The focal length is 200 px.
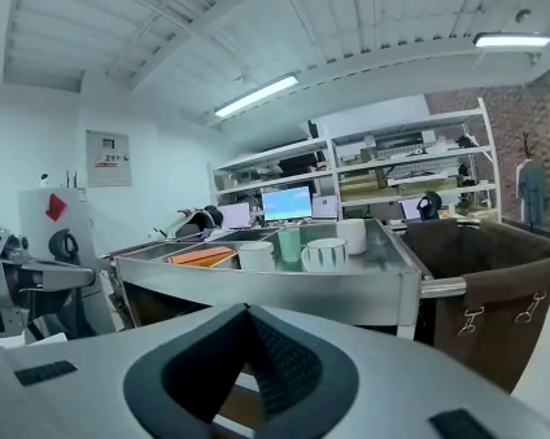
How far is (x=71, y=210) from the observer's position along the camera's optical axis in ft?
3.206

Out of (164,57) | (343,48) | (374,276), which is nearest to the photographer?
(374,276)

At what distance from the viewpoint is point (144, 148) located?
189.7 centimetres

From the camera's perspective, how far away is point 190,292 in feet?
1.196

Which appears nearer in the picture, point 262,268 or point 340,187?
point 262,268

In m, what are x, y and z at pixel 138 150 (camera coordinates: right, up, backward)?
(-1.539, 0.784, -1.816)

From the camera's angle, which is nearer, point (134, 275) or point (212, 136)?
point (134, 275)

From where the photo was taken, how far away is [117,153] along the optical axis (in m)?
1.584

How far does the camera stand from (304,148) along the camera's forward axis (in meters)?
2.617

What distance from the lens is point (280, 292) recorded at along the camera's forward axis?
0.956 feet

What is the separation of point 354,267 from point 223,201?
10.212 feet

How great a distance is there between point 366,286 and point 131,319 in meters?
0.707

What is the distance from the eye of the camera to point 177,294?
383 mm

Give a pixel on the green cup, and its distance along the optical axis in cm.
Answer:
[291, 242], 56.1 cm

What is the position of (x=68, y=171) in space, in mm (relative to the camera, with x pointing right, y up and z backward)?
(-1820, 419, -1141)

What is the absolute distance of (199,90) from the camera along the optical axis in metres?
2.328

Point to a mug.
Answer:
(326, 253)

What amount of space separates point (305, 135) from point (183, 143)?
2598 millimetres

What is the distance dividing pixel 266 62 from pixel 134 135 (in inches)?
72.72
